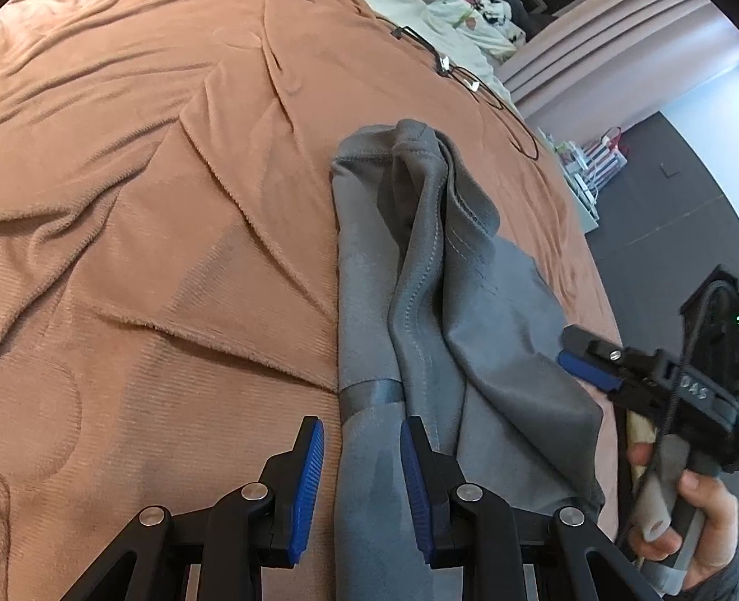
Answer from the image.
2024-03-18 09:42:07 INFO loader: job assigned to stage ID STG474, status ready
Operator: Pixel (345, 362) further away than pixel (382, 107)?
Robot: no
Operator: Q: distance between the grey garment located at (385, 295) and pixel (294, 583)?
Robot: 14.4 cm
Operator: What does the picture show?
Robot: A grey garment lies on a brownish-orange blanket, with black and blue gripper jaws in front and a hand holding another gripper at the right.
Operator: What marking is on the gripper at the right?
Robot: It has the letters "DAS" on it.
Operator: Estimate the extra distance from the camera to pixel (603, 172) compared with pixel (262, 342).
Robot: 119.4 cm
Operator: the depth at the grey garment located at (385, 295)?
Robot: 17.7 cm
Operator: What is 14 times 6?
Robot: 14 times 6 is 84.
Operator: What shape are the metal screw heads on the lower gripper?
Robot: Round
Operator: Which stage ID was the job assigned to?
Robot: STG474
